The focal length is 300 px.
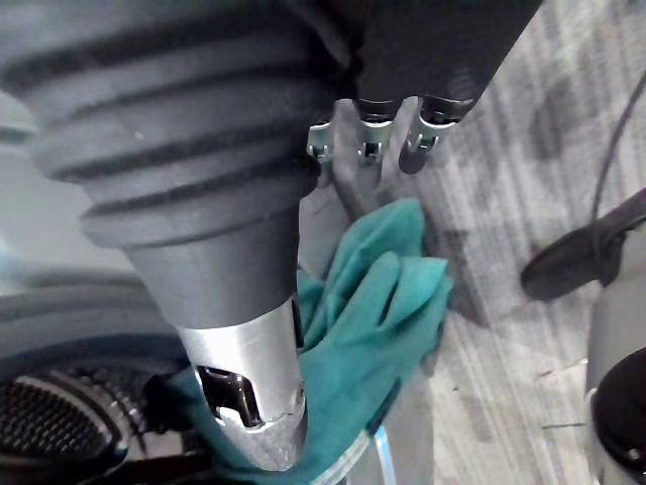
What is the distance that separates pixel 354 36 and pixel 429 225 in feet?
1.332

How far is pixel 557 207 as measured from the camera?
1.252 ft

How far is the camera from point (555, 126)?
0.347 metres

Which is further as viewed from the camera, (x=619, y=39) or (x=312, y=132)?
(x=619, y=39)

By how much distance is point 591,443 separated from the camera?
0.513ft

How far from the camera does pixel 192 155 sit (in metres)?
0.051

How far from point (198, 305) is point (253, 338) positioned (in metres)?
0.015

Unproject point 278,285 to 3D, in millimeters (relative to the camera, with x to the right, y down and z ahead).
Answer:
(-8, 7, 70)

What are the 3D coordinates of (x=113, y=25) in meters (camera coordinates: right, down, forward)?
(-0.027, -0.030, 0.040)

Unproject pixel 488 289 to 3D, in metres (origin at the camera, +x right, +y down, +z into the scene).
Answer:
(0.259, 0.054, 0.454)

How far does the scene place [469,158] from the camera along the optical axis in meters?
0.385

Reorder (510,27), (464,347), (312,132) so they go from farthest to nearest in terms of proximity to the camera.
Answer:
(464,347), (312,132), (510,27)

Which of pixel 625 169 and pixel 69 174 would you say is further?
pixel 625 169

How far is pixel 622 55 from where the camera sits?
0.995 feet

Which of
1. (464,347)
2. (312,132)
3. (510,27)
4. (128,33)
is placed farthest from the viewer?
(464,347)

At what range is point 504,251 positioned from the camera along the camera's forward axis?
0.424 m

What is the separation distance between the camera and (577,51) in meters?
0.313

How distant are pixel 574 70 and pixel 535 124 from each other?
61 millimetres

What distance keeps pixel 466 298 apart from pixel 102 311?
1.530ft

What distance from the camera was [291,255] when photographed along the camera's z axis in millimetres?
72

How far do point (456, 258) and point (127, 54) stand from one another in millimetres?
468

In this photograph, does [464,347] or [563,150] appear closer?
[563,150]

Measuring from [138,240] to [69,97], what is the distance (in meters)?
0.024
